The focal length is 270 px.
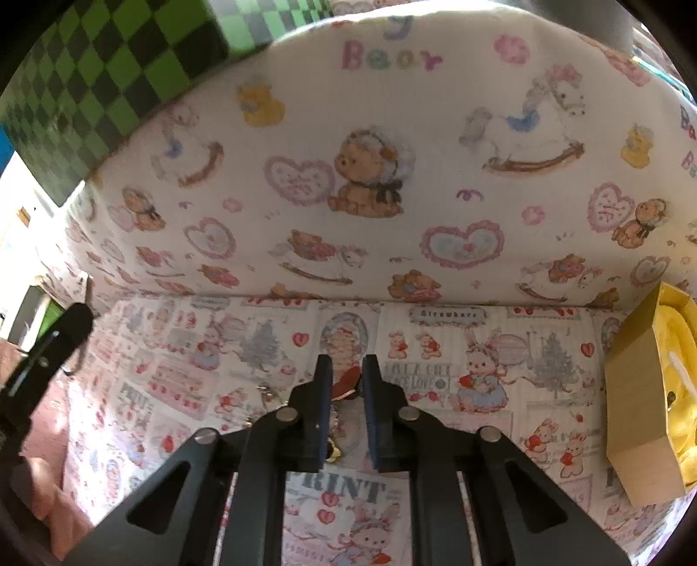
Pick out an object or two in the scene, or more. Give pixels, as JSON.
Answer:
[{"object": "yellow-lined cardboard jewelry box", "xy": [644, 414]}]

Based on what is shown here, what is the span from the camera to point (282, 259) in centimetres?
14.4

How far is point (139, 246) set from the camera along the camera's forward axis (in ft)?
0.501

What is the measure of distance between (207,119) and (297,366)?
13.4 centimetres

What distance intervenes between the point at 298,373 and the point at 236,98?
0.456ft

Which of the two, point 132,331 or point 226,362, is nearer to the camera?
point 226,362

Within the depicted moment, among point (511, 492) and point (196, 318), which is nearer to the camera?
point (511, 492)

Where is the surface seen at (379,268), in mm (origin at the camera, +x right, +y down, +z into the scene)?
(16, -13, 135)

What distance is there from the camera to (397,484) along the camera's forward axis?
0.101 metres

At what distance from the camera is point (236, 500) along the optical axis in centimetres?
4.2

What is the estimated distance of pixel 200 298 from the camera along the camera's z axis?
202 millimetres

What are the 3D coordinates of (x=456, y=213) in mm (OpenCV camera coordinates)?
(43, -31, 95)

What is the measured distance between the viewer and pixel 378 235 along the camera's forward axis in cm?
11.4

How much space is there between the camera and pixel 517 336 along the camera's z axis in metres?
0.125

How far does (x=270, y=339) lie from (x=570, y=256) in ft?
0.584

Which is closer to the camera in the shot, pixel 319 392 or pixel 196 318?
pixel 319 392

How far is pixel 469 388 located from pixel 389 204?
0.316 feet

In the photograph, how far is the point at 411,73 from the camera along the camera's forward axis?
5.5 cm
